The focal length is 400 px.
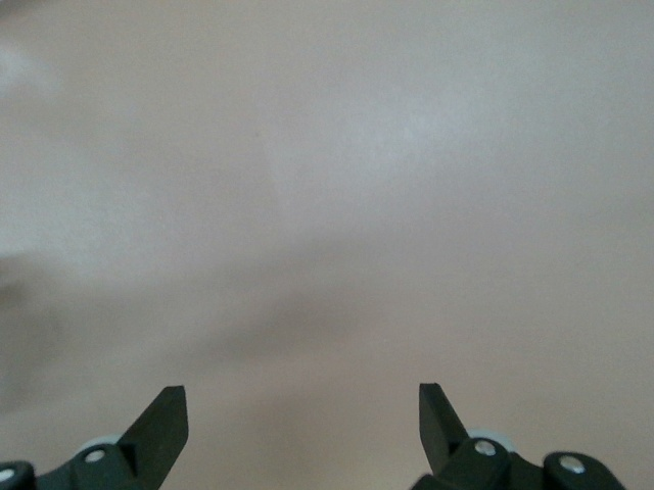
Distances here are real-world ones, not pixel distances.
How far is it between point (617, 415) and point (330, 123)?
0.613 metres

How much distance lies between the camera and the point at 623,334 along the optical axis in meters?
0.574

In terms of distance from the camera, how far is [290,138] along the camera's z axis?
554mm

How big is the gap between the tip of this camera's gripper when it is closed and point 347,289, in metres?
0.423

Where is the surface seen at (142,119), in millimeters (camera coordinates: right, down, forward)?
(-266, -180, 558)

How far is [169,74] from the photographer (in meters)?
0.546

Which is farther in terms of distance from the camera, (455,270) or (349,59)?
(455,270)

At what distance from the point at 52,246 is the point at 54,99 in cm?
21.5

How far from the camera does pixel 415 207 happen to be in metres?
0.560

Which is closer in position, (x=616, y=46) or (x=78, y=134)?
(x=616, y=46)

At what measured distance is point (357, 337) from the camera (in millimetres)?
597

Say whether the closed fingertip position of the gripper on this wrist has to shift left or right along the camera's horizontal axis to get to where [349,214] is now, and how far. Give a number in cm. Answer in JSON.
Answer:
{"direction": "right", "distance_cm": 4.0}

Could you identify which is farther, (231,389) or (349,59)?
(231,389)

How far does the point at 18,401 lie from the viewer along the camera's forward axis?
2.097ft

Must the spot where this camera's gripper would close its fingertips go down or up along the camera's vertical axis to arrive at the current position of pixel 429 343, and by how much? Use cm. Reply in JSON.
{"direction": "down", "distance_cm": 8.6}

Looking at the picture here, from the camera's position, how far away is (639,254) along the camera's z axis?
555mm

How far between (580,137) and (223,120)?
493mm

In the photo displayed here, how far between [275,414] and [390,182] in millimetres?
403

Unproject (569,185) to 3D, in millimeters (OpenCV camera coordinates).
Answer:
(333, -85, 545)

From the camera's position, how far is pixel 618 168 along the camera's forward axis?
538 mm

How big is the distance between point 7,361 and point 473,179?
0.773 meters

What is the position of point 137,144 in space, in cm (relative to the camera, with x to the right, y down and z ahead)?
(-27.6, -14.7, 56.4)

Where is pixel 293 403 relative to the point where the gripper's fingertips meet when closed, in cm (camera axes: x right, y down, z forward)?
(-4.5, 18.8, 45.6)

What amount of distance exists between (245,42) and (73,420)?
64.9 centimetres

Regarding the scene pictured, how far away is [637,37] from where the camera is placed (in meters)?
0.508
